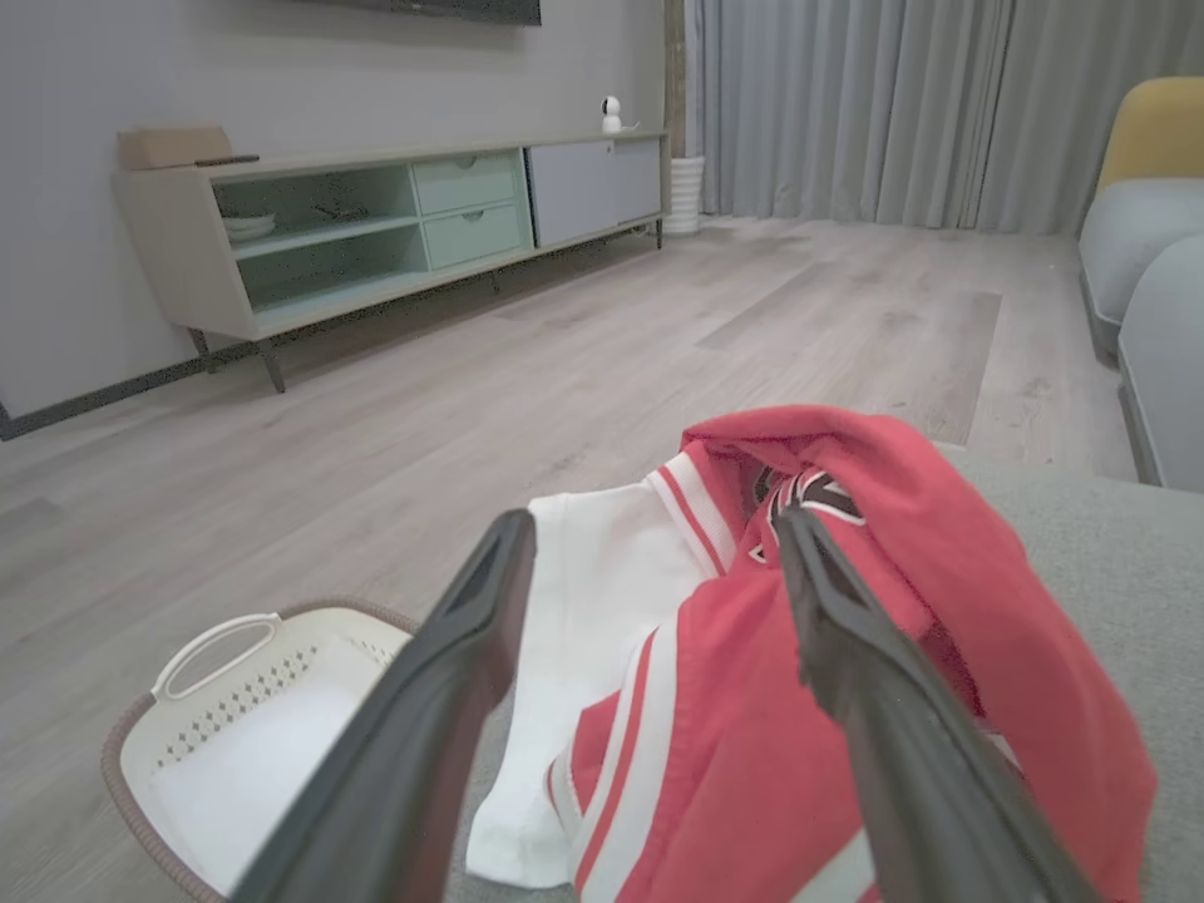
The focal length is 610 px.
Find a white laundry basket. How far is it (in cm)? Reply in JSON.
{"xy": [227, 729], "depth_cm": 55.3}
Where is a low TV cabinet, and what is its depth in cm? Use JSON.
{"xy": [388, 226], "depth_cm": 166.0}
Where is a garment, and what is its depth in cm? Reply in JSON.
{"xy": [754, 704], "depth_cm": 14.2}
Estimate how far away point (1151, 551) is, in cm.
28.8
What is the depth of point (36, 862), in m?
0.528
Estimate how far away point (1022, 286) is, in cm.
215.0
